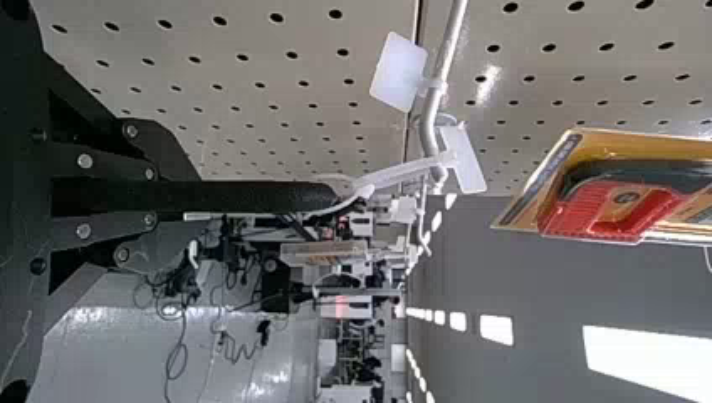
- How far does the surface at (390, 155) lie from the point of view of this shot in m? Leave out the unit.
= 0.354
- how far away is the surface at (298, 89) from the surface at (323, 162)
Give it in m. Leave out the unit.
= 0.136
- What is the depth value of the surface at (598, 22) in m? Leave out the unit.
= 0.177
